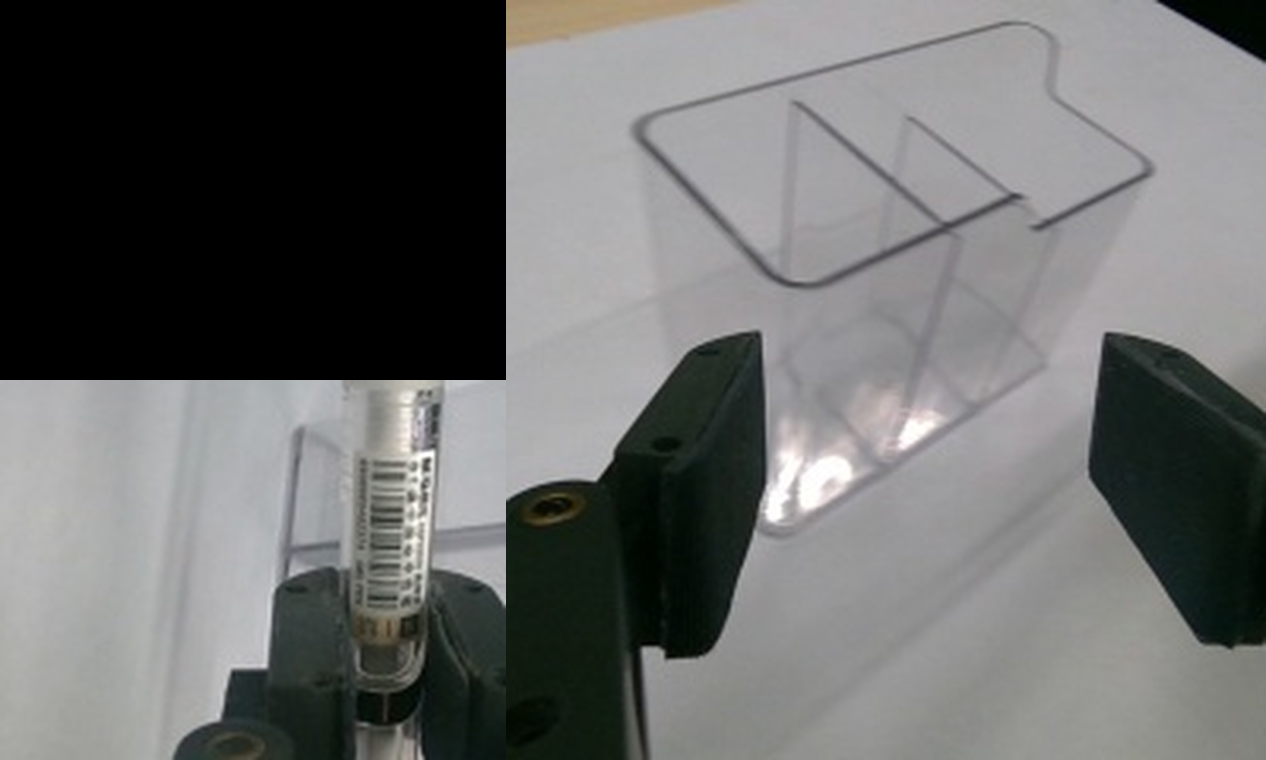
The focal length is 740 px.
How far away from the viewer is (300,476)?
228 millimetres

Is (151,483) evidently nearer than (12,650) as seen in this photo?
No

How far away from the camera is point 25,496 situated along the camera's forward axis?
6.32 inches

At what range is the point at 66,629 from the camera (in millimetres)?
165

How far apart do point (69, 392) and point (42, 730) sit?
0.247ft

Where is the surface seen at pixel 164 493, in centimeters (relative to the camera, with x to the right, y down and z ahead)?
(-2.2, -1.9, 19.0)

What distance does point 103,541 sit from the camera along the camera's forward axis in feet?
0.572

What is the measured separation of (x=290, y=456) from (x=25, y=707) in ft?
0.376

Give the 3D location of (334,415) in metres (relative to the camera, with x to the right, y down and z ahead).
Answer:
(0.028, -0.052, 0.251)

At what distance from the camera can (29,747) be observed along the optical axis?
0.509 ft

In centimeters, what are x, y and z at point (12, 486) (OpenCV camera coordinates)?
(-5.0, -1.7, 15.9)

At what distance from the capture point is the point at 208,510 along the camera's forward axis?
0.201 metres

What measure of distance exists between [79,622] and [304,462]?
93 mm

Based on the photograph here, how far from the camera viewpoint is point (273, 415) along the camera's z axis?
0.742ft

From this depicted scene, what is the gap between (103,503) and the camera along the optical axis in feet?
0.575

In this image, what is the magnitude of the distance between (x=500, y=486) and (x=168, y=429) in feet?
0.280

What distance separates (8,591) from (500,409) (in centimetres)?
12.5

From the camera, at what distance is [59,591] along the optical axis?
164 millimetres
